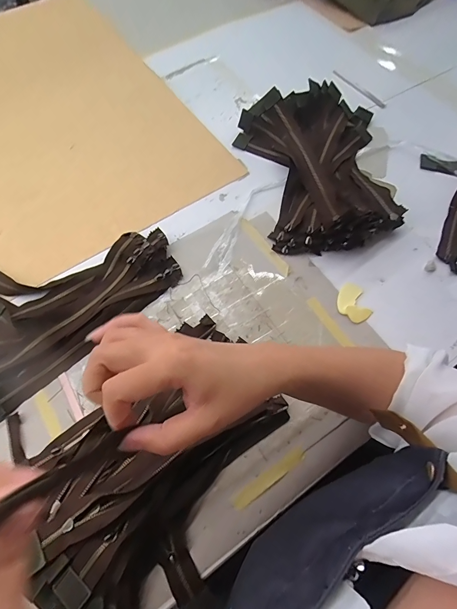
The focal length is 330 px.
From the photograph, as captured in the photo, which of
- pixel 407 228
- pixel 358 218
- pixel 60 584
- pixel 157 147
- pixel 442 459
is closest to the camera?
pixel 442 459

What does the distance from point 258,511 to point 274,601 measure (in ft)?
0.559

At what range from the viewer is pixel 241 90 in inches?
26.79

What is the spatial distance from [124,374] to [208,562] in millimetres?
292

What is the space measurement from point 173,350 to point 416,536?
7.29 inches

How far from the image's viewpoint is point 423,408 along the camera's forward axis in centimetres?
31.3

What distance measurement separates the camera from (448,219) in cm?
55.1

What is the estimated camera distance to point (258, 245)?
542mm

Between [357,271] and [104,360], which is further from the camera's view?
[357,271]

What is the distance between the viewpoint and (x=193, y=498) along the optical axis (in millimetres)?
382

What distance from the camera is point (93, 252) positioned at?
529 mm

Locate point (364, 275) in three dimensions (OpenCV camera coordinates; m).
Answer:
(0.211, -0.045, 0.514)

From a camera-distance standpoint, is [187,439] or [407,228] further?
[407,228]

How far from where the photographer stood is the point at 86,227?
56.3 centimetres

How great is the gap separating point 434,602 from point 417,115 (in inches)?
30.23

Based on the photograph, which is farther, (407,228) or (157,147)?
(157,147)

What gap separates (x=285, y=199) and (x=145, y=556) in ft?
1.733

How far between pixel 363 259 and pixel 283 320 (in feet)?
0.537

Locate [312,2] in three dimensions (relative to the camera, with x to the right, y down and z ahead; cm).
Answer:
(19.9, -71.4, 78.6)

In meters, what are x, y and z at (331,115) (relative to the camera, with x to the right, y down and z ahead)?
(0.180, -0.332, 0.583)

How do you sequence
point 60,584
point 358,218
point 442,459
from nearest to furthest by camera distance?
1. point 442,459
2. point 60,584
3. point 358,218

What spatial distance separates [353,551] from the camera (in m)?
0.212

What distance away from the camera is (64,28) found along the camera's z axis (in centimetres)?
61.4
